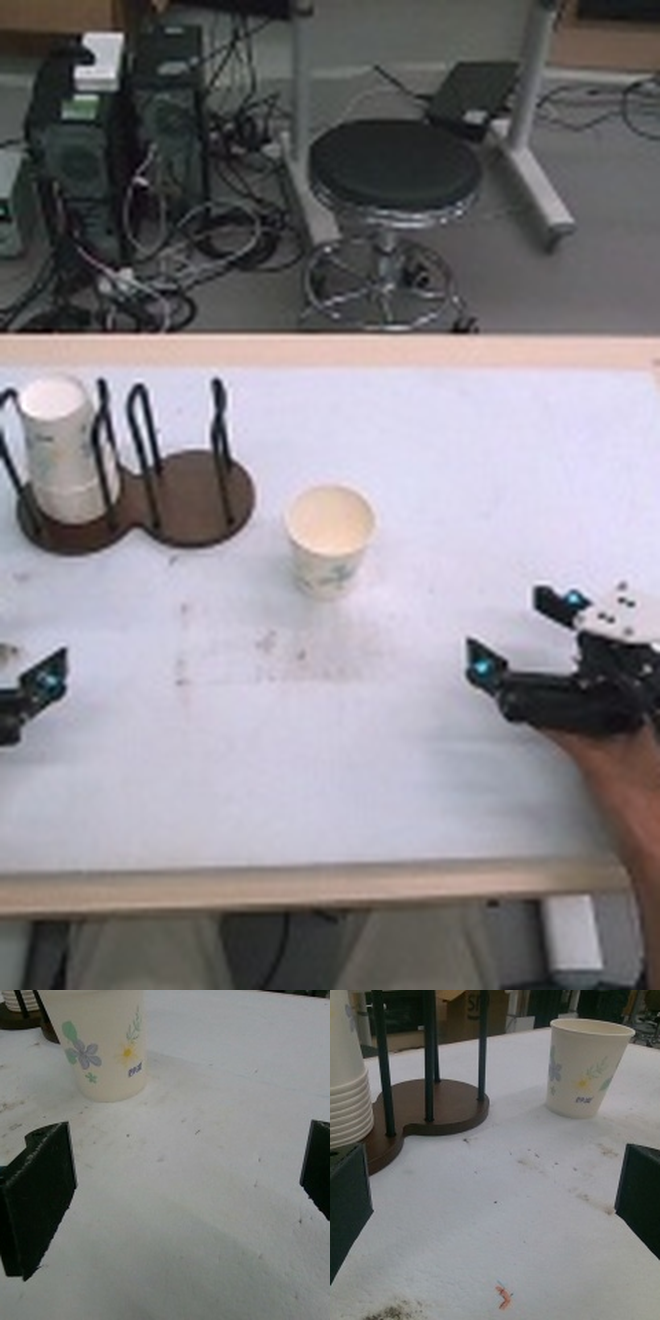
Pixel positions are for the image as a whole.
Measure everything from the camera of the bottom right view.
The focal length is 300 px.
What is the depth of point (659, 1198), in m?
0.082
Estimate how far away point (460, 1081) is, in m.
0.333
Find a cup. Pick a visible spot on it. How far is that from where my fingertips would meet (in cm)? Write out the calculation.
Where the fingertips would meet: pixel (491, 1174), depth ≈ 11.4 cm
Cup: pixel (586, 1067), depth ≈ 26.5 cm
Ahead = object depth − fingertip depth = 26.5 − 11.4 = 15.1 cm
Right of the fingertips ≈ 9.7 cm
Down from the fingertips ≈ -8.5 cm
Total distance = √(ahead² + right² + down²) = √(15.1² + 9.7² + (-8.5)²) = 19.9 cm
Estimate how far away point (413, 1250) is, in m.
0.154
